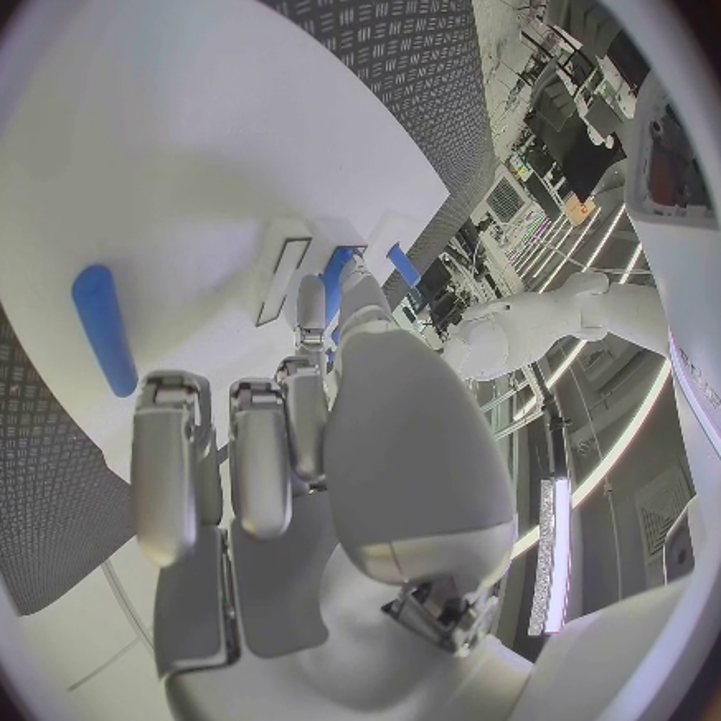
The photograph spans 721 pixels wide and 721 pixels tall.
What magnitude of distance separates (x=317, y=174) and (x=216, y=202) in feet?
0.17

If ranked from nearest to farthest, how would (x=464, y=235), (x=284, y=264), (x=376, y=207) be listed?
1. (x=284, y=264)
2. (x=376, y=207)
3. (x=464, y=235)

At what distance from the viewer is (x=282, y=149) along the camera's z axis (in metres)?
0.07

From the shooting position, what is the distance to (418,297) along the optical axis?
204.6cm

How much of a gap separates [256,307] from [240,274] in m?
0.02

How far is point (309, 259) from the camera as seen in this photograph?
0.399 ft

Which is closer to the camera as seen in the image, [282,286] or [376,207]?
[282,286]

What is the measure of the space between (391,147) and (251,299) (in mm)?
118

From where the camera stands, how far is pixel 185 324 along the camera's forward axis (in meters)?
0.09

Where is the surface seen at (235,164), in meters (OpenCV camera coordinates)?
(-0.044, -0.056, 0.059)

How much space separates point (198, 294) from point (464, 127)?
25.6cm

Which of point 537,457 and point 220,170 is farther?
point 537,457

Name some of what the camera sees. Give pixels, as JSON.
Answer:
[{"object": "rounded bar", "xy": [101, 327]}]

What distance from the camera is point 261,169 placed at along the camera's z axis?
6.9 centimetres

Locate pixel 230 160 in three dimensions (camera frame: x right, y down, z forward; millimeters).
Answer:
(-44, -56, 57)

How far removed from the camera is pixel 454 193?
0.30m

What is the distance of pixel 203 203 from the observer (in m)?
0.06

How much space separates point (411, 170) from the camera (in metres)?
0.15
